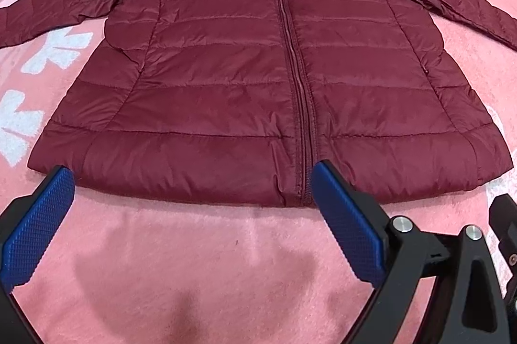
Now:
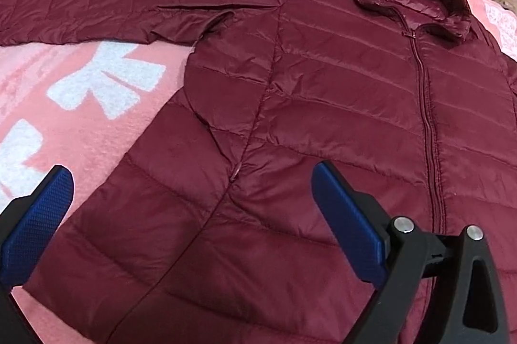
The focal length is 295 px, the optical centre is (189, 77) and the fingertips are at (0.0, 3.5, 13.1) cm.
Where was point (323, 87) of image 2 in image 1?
[193, 11]
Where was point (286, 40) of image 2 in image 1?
out of view
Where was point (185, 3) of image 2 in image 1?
out of view
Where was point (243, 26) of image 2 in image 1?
out of view
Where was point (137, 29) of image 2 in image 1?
[70, 17]
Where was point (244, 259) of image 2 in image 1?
[152, 104]
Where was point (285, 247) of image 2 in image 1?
[176, 93]
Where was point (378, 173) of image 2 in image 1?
[236, 44]
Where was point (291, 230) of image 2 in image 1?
[178, 84]
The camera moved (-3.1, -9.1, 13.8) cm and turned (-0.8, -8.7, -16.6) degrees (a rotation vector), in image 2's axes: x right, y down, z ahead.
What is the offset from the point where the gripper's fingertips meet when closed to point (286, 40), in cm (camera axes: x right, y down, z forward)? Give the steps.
Match in image 1: out of view, so can't triangulate
Depth ≈ 29.6 cm
Right of the camera ≈ 10.1 cm
Down from the camera ≈ -3.9 cm
Offset = (right, down, depth) - fingertips = (10.1, -3.9, 29.6) - (0.0, 3.5, 13.1) = (10.1, -7.4, 16.5) cm
Would closing now pinch that exact spot? no
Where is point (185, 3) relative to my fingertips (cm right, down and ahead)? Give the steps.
Match in image 1: out of view, so can't triangulate
Depth ≈ 33.8 cm
Right of the camera ≈ -0.5 cm
Down from the camera ≈ -8.7 cm
Offset = (right, down, depth) - fingertips = (-0.5, -8.7, 33.8) - (0.0, 3.5, 13.1) = (-0.5, -12.2, 20.7) cm
Would closing now pinch that exact spot? no
